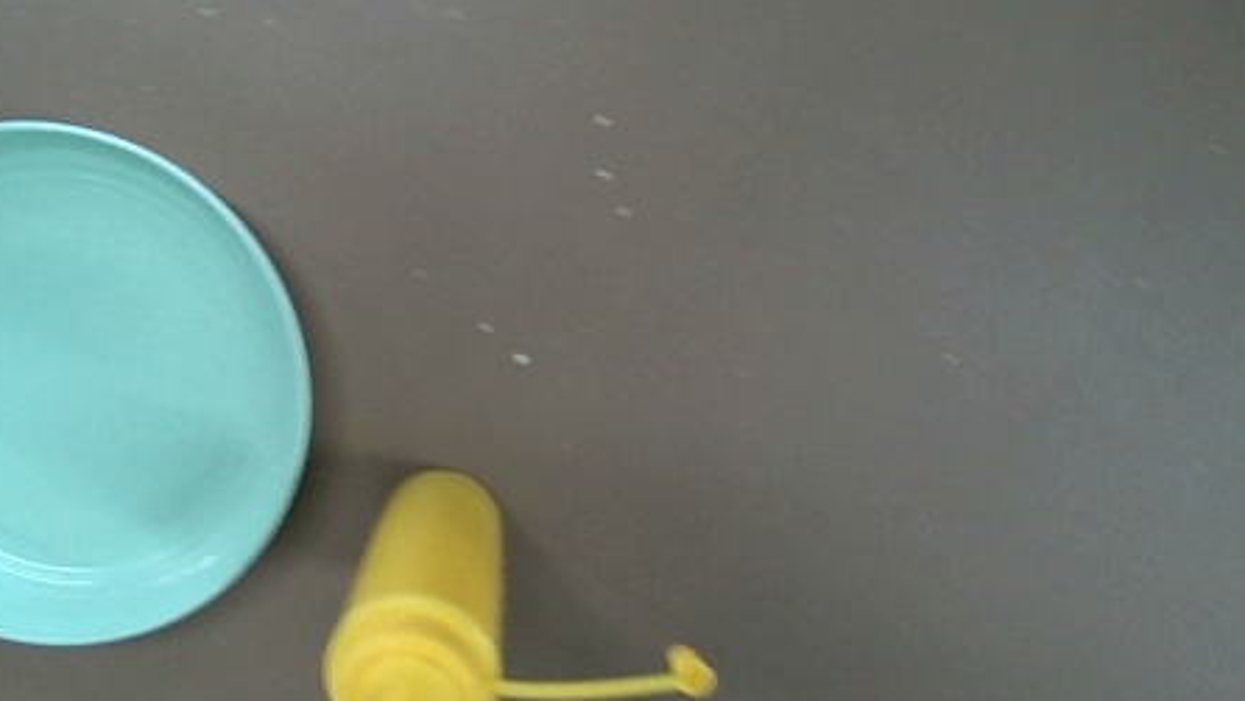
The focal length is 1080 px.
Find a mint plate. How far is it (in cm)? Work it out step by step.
Position in the image: (43, 378)
Opposite edges: (43, 124), (43, 643)
Span in pixels = 643 - 124 = 519 px
Physical span ≈ 19.8 cm
Depth = focal length * physical span / span in pixels = 1080 * 19.8 / 519 = 41.2 cm
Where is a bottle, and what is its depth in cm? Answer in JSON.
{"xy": [417, 618], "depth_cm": 29.3}
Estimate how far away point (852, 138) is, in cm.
40.5
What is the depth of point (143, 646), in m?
0.444
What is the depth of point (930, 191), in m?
0.408
